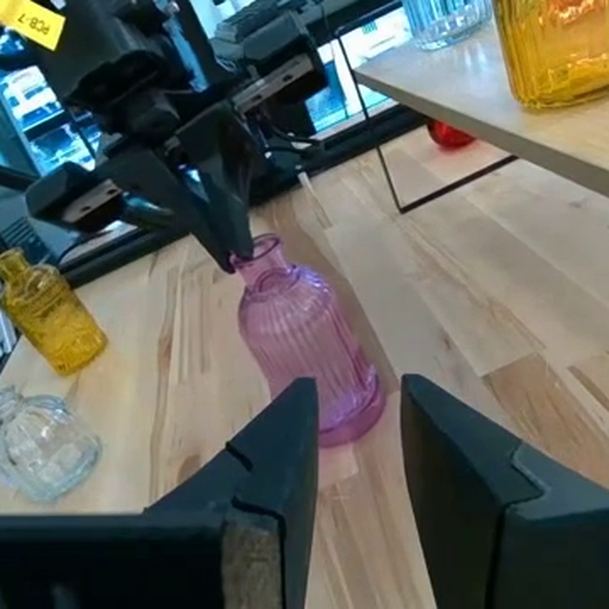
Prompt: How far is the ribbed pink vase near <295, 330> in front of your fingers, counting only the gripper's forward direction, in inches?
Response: 6.5 inches.

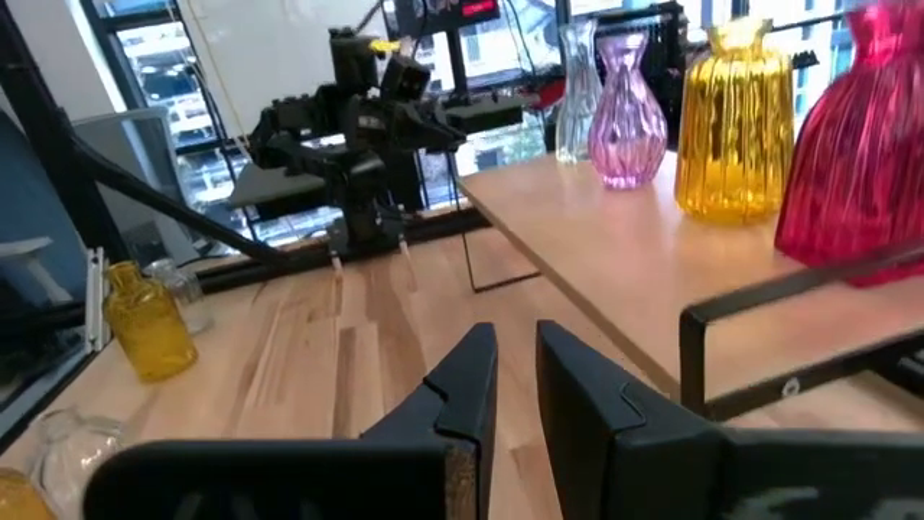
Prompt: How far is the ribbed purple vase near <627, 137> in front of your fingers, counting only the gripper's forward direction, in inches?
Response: 10.9 inches.

